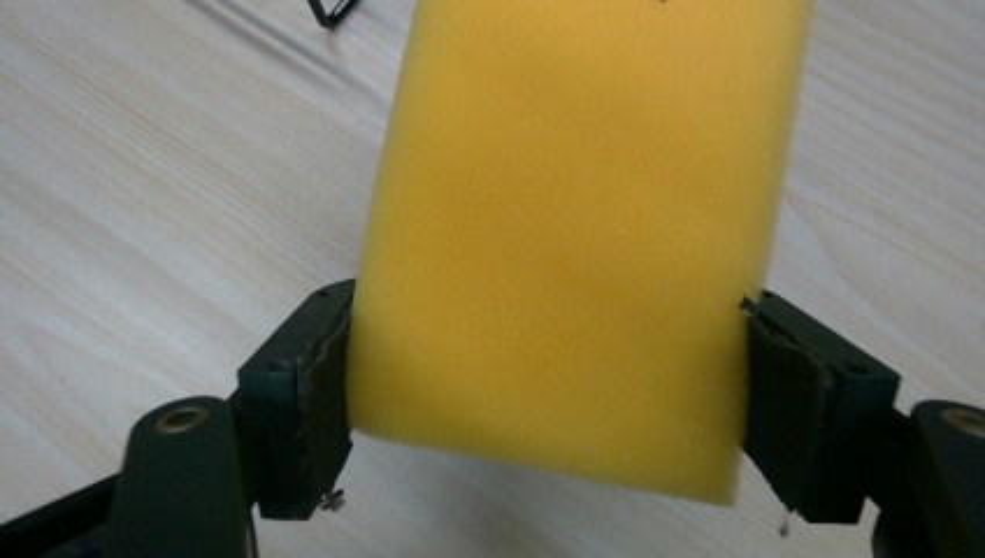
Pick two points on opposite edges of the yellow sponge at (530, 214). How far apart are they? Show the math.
True span ≈ 7.0 cm
Endpoints: (377, 190), (767, 252)
Apparent span = √((767 - 377)² + (252 - 190)²) = 395 px
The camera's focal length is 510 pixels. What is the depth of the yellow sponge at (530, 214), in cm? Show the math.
Depth = focal length × true span / apparent span = 510 × 7.0 / 395 = 9.0 cm
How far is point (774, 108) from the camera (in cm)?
8.9
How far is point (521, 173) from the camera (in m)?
0.087
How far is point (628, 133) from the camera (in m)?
0.087
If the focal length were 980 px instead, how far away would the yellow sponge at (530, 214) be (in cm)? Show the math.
Depth = focal length × true span / apparent span = 980 × 7.0 / 395 = 17.4 cm
